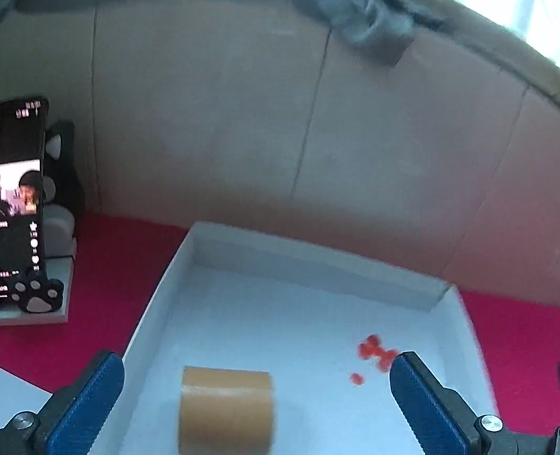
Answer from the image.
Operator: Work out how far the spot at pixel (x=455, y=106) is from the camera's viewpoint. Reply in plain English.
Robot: Close to 23.9 centimetres.
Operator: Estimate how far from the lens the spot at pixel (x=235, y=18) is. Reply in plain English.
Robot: The depth is 20.9 centimetres.
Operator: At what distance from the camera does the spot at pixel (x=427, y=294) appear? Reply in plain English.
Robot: That's 28.3 centimetres.
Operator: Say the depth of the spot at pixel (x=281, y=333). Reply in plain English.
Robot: Looks like 23.6 centimetres.
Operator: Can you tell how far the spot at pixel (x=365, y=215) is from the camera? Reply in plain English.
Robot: It's roughly 30.0 centimetres from the lens.
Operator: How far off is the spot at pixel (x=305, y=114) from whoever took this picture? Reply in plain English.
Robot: Around 25.2 centimetres.
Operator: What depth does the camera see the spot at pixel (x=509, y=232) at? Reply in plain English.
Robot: Maybe 30.3 centimetres.
